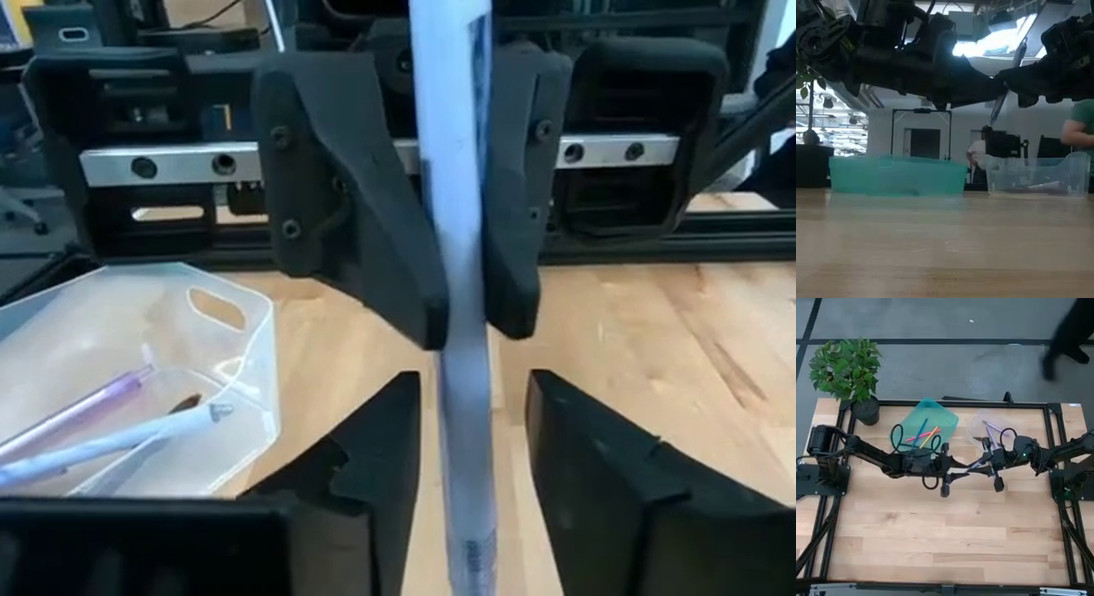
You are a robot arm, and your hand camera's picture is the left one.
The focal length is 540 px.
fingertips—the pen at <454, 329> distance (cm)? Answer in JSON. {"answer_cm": 1.7}
